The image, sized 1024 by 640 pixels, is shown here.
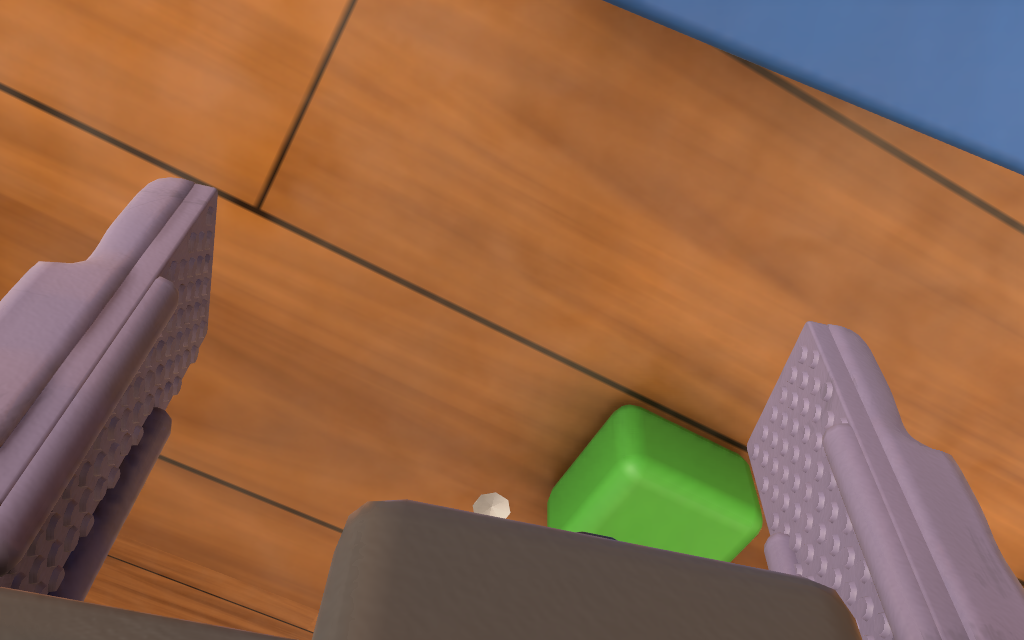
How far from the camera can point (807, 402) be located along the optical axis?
148 mm

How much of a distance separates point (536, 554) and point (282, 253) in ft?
0.93

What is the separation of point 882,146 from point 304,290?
0.20 meters

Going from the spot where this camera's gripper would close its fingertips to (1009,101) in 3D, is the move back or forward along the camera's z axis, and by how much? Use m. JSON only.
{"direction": "forward", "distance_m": 0.030}

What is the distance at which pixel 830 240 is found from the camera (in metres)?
0.31

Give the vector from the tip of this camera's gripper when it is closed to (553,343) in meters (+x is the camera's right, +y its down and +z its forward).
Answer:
(0.016, 0.007, 0.181)

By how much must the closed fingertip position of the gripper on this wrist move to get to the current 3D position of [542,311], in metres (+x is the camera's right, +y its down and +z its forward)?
(0.012, -0.004, 0.174)

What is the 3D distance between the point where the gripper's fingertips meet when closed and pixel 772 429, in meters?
0.05

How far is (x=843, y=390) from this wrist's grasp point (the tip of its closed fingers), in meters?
0.05

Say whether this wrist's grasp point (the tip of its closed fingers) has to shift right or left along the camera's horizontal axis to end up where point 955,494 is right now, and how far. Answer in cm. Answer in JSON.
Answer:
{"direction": "right", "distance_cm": 5.9}

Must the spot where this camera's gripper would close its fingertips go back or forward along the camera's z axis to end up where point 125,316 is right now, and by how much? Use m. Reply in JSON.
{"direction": "back", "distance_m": 0.044}

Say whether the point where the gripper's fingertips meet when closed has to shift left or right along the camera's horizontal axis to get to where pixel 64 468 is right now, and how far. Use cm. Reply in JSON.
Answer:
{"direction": "left", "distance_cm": 4.3}

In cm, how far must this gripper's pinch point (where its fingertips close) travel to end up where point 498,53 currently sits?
14.9

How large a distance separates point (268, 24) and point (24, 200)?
0.350 feet

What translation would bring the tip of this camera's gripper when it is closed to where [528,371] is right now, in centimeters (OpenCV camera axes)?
(0.8, 1.8, 18.8)

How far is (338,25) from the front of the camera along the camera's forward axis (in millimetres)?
281

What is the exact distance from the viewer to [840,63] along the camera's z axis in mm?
186

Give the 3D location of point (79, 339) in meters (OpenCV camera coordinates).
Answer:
(-0.049, 0.002, 0.109)

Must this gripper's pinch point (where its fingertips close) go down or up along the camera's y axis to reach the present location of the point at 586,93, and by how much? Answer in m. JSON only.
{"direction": "up", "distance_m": 0.070}

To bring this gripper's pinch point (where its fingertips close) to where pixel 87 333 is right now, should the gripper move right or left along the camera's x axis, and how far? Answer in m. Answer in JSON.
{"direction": "left", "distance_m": 0.047}
